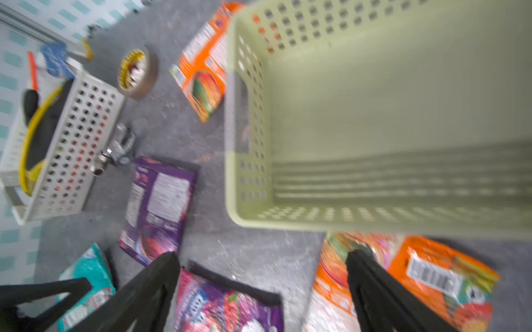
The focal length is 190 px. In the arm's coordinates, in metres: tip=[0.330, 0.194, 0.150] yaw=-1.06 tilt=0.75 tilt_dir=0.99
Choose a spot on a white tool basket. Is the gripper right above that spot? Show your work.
White tool basket: at (95, 100)
Going straight down, the gripper lands at: (309, 228)
Error right in the picture: about -0.387 m
Error up in the picture: about 0.202 m
Picture right, in the arm's axes = (cos(yaw), sin(yaw)) = (cos(-1.06), sin(-1.06)) = (0.489, -0.872)
Picture up, in the arm's axes = (-sin(yaw), cos(yaw)) = (0.872, 0.489)
Move = error right * picture right + error up * picture up = -0.387 * (0.489, -0.872) + 0.202 * (0.872, 0.489) = (-0.013, 0.436) m
New position = tip + move = (0.330, 0.194) + (-0.013, 0.436) = (0.317, 0.630) m
Distance to move = sqrt((-0.013)^2 + 0.436^2) = 0.436 m
Lined up (within 0.02 m)? 0.436 >= 0.02, so no
